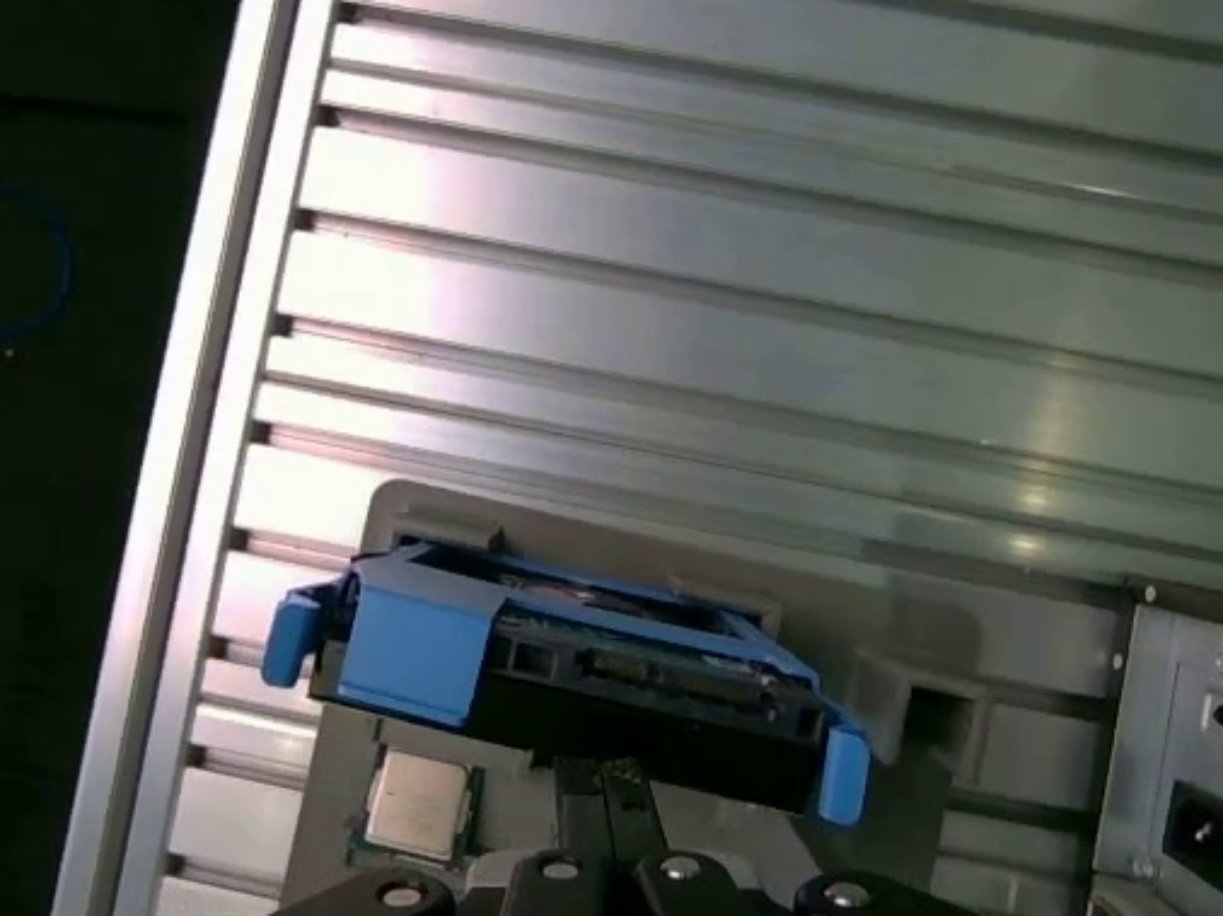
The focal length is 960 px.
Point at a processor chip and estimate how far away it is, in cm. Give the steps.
Location: (416, 801)
Edge pixels: (368, 795), (465, 816)
Apparent span = √((465 − 368)² + (816 − 795)²) = 99 px
Actual span ≈ 3.4 cm
Depth = focal length × actual span / apparent span = 960 × 3.4 / 99 = 33.0 cm
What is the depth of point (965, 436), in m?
0.338
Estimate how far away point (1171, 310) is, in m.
0.337
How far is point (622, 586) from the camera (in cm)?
31.8
